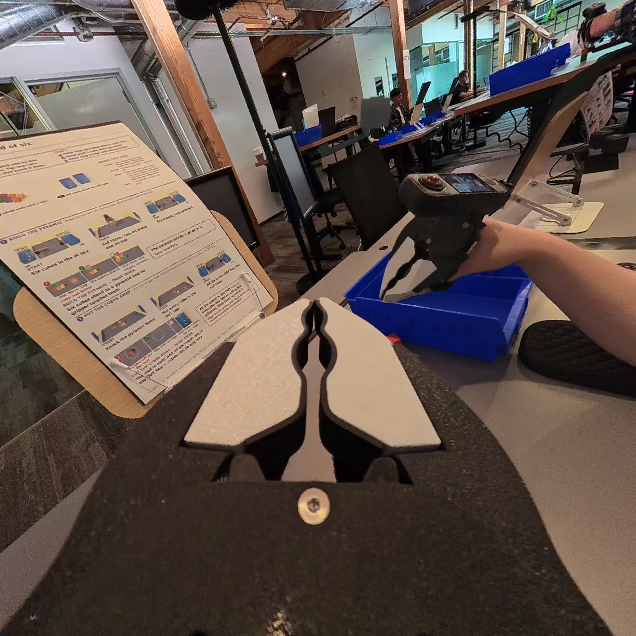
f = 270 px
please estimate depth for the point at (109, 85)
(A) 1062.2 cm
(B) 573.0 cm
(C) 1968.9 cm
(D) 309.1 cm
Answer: (D) 309.1 cm
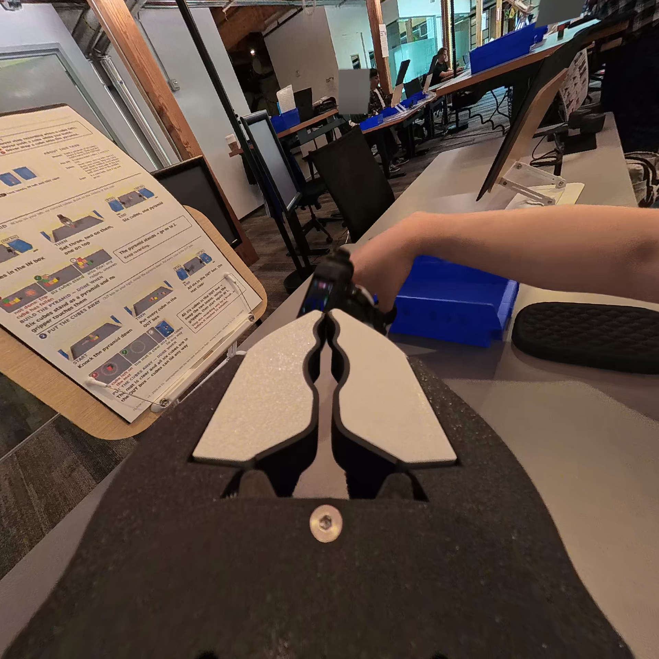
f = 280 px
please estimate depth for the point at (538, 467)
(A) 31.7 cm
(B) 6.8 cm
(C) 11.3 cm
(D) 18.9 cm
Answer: (A) 31.7 cm
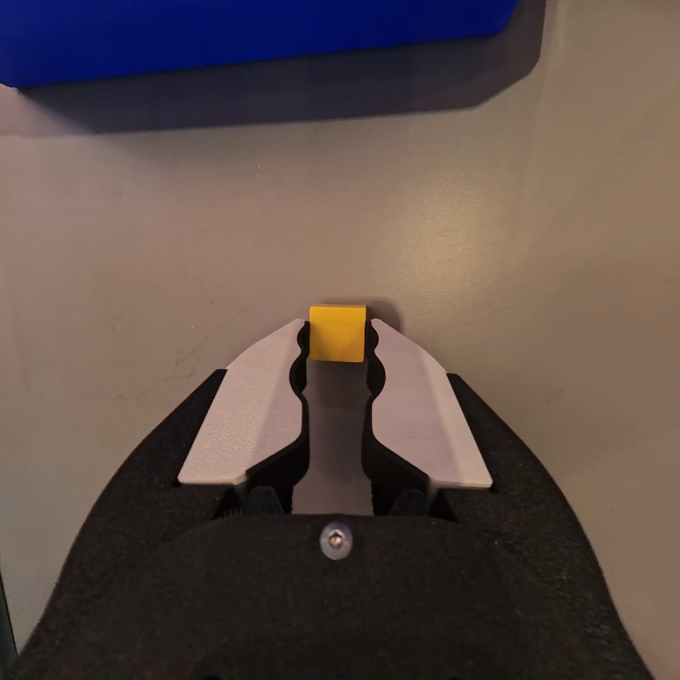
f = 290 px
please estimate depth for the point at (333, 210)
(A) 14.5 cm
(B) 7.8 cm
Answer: (A) 14.5 cm
